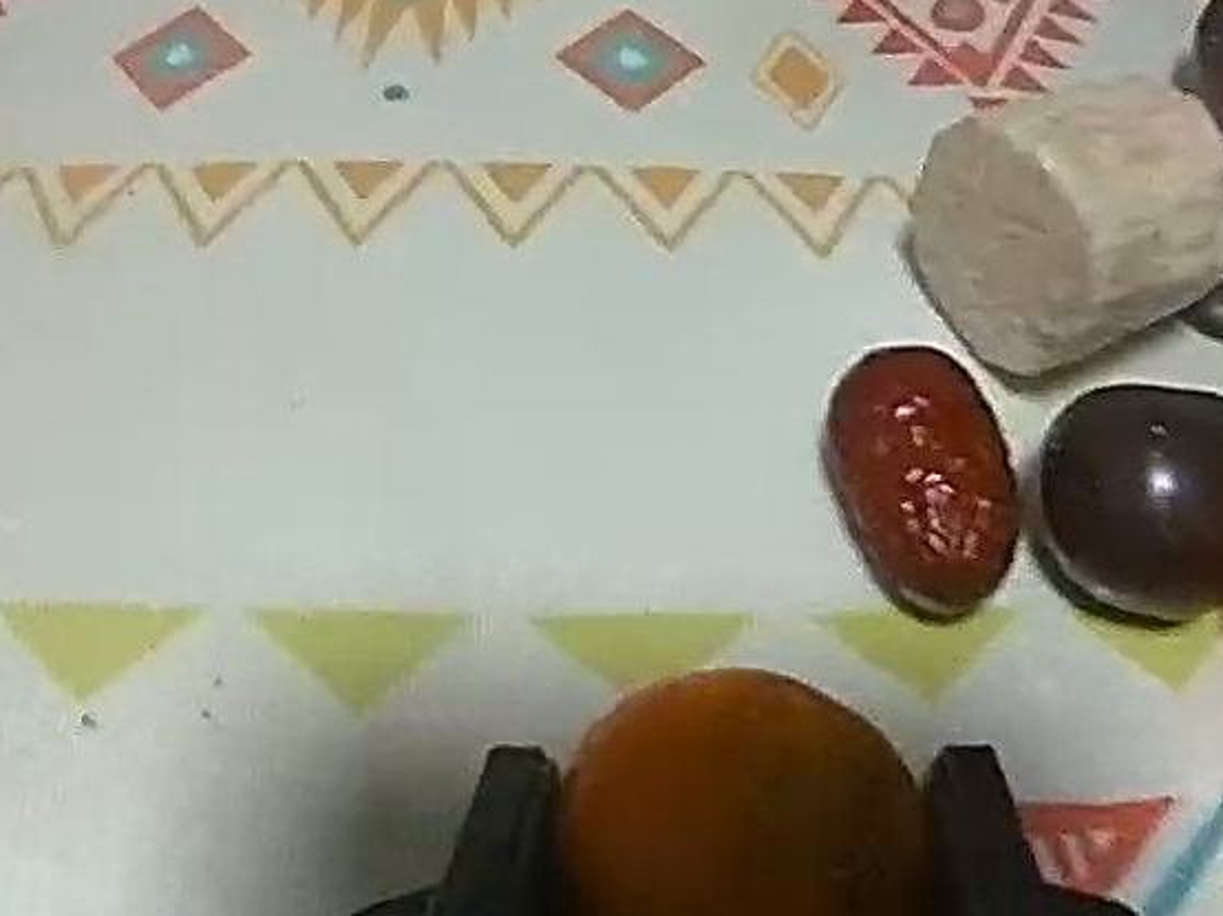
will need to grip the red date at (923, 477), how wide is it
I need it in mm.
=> It measures about 19mm.
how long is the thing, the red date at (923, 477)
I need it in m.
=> Somewhere around 0.030m.
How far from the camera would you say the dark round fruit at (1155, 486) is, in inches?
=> That's 5.6in.
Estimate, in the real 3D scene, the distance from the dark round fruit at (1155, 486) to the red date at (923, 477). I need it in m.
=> Best guess: 0.025m.
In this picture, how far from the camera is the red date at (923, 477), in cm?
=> 14.3cm or so.
